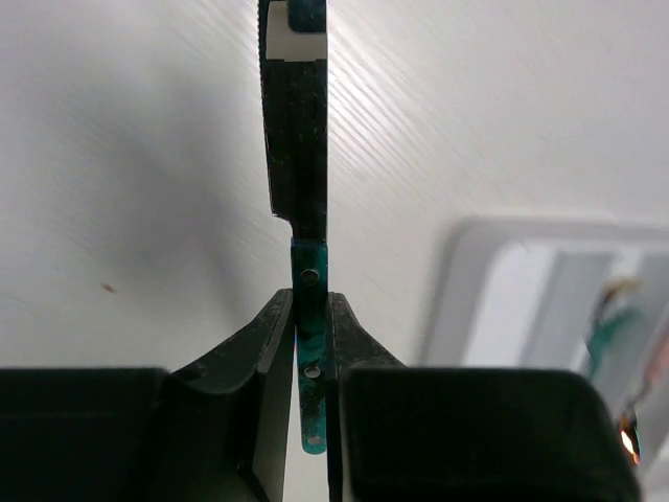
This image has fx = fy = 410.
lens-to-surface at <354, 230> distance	0.247 m
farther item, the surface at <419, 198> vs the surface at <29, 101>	the surface at <419, 198>
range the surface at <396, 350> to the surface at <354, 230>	0.100 m
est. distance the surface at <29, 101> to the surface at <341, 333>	0.182 m
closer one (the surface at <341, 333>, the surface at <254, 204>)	the surface at <341, 333>
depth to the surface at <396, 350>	0.292 m
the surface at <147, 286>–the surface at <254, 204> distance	0.076 m
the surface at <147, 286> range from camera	0.230 m
